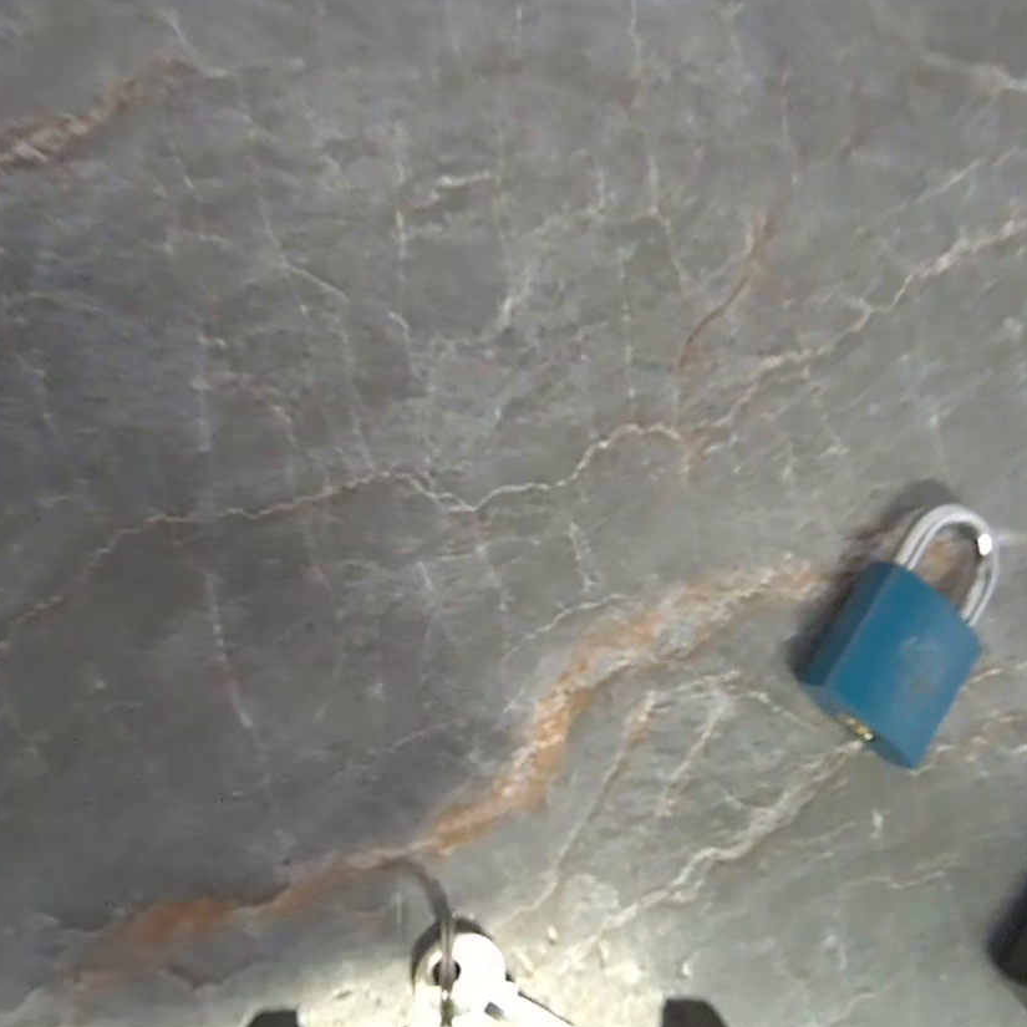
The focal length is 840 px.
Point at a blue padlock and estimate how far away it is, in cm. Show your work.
Location: (895, 652)
Opposite edges: (852, 592), (976, 661)
Apparent size = √((976 - 852)² + (661 - 592)²) = 142 px
Physical size ≈ 2.5 cm
Distance from the camera = focal length × physical size / apparent size = 840 × 2.5 / 142 = 14.8 cm
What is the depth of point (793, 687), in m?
0.15
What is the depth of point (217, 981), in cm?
12.3
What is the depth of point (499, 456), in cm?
13.2
